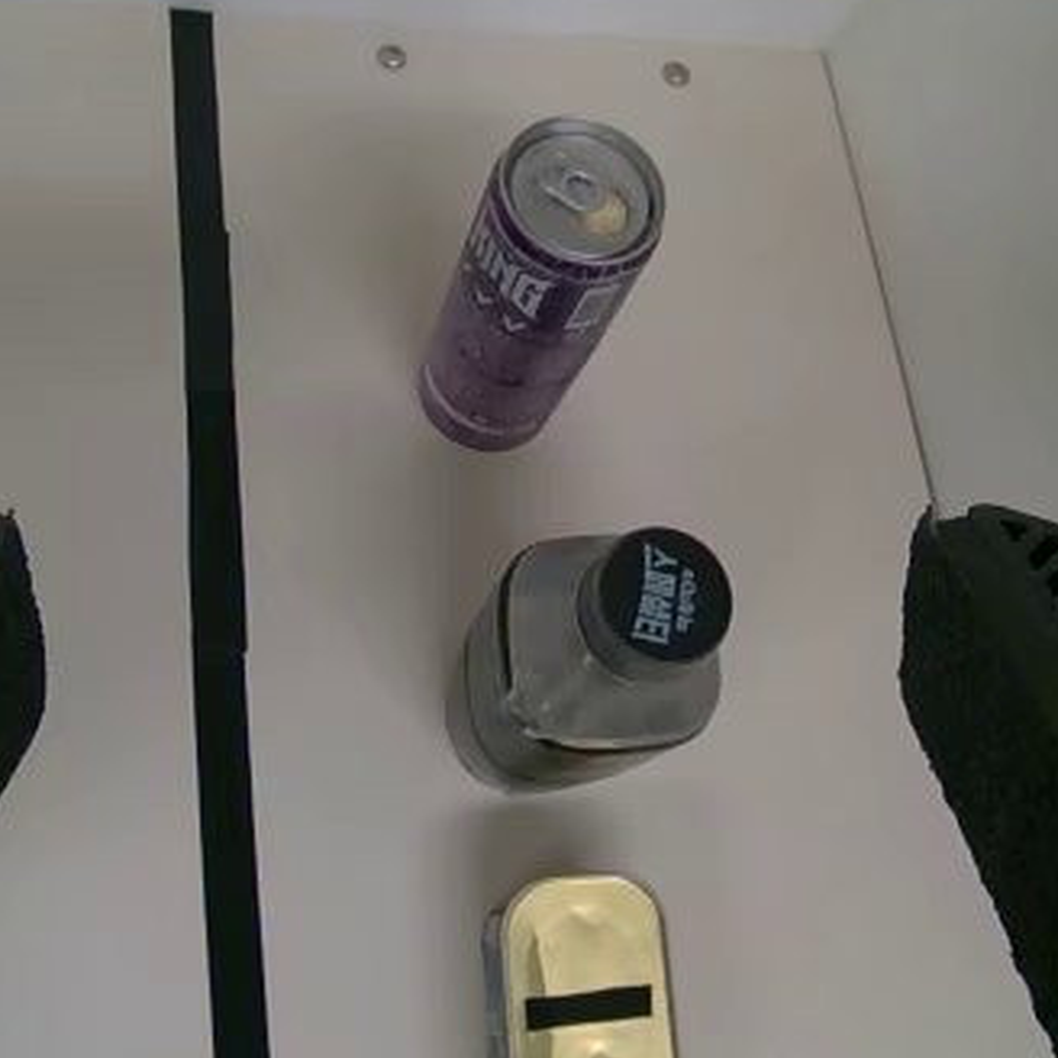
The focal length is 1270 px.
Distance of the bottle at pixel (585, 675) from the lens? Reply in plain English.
The camera sees the bottle at pixel (585, 675) at a depth of 35.6cm.

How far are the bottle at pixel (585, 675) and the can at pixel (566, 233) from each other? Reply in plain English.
As the crow flies, the bottle at pixel (585, 675) to the can at pixel (566, 233) is 13.6cm.

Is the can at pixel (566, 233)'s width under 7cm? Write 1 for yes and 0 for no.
1

